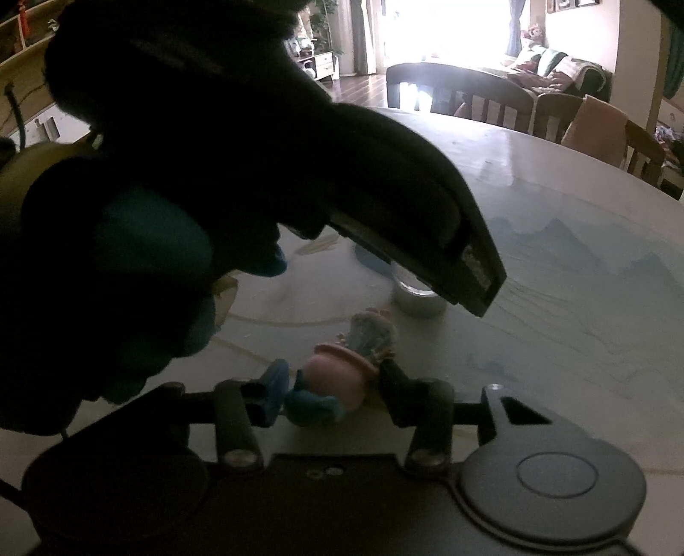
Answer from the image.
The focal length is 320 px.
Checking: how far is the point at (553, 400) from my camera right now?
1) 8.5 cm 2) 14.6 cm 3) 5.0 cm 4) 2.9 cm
2
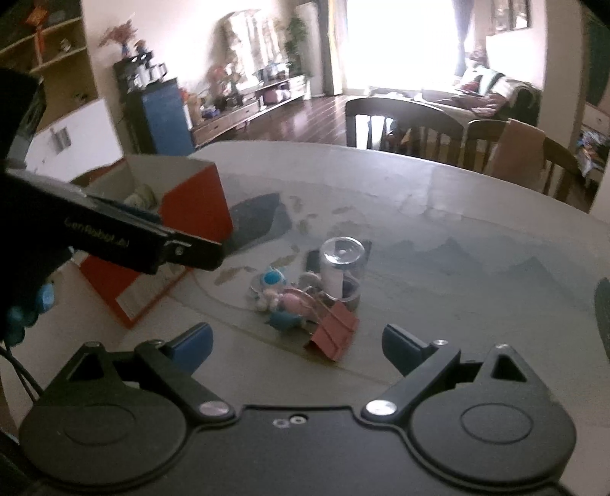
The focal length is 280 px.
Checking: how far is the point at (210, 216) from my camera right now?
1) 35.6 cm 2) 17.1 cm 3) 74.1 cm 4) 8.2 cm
1
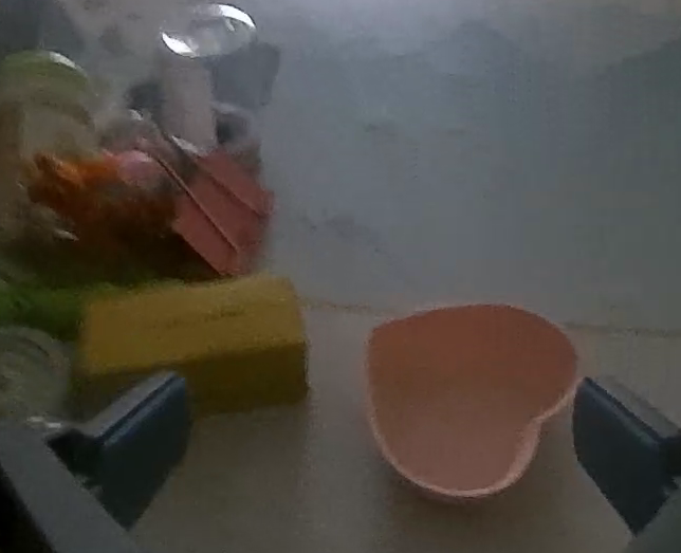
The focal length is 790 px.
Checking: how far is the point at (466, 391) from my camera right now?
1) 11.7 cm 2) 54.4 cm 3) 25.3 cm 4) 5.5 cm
3
